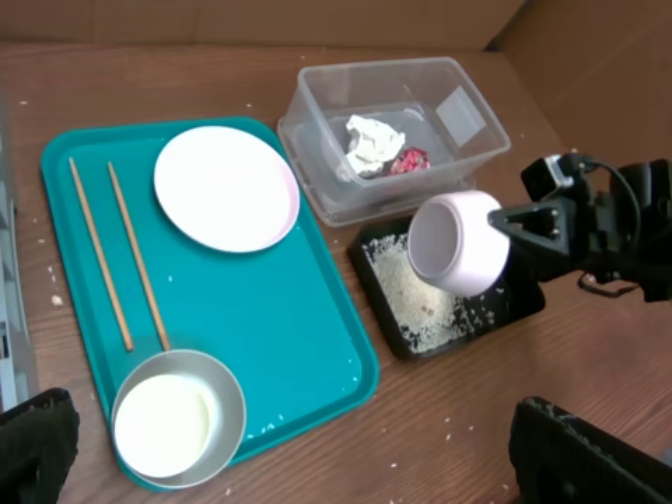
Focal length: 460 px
To get to the small pale bowl seen at (189, 363), what vertical direction in the photo does the round plate seen at (224, 177) need to move in? Return JSON.
Answer: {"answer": "down"}
If the gripper fingers can only open to 8.4 cm, is the round plate seen at (224, 177) too wide to fit between them? Return JSON.
Answer: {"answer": true}
